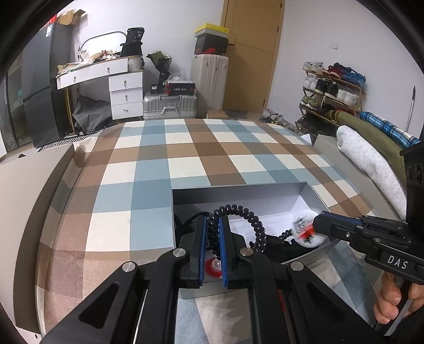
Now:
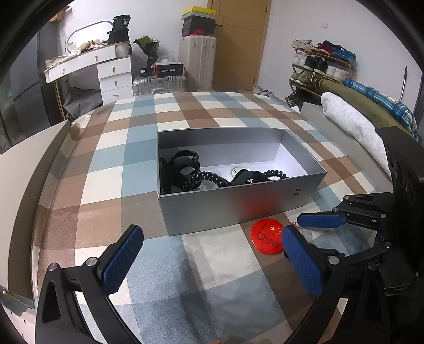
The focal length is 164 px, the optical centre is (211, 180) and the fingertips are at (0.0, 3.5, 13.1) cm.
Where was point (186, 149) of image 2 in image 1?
[203, 208]
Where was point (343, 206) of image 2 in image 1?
[360, 265]
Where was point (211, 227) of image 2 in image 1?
[224, 292]
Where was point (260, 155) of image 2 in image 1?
[277, 207]
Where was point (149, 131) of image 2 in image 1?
[159, 168]
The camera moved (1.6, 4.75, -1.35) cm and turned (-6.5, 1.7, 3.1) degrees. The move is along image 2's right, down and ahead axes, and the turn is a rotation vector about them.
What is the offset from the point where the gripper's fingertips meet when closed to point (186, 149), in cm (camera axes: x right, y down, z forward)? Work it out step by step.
Match in image 1: (203, 208)
Lens distortion: small
With the camera's turn undone = (203, 208) rotated by (6.5, -1.7, -3.1) degrees = (199, 190)
Parallax in y = 190 - 149 = 41 px
Pixels from centre = 190 - 180 = 10 px
Depth = (focal length * move down - pixels from centre * move ahead) / parallax = (164 * 4.75 - 10 * (-1.35)) / 41 = (779 - (-13.5)) / 41 = 792.5 / 41 = 19.3 cm
Right of the camera ~ -3.1 cm
Down from the camera ~ -3.8 cm
From the fingertips = (right, down, depth) - fingertips = (-3.1, -3.8, 19.3) - (0.0, 3.5, 13.1) = (-3.1, -7.3, 6.2) cm
Would closing now pinch that exact spot? no
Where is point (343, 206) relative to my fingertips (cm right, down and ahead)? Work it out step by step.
Match in image 1: (360, 265)
Lens distortion: too large to triangulate
Depth by eye ~ 13.9 cm
Right of the camera ~ 15.0 cm
Down from the camera ~ 2.8 cm
From the fingertips = (right, down, depth) - fingertips = (15.0, 2.8, 13.9) - (0.0, 3.5, 13.1) = (15.0, -0.7, 0.8) cm
Would closing now pinch that exact spot? no
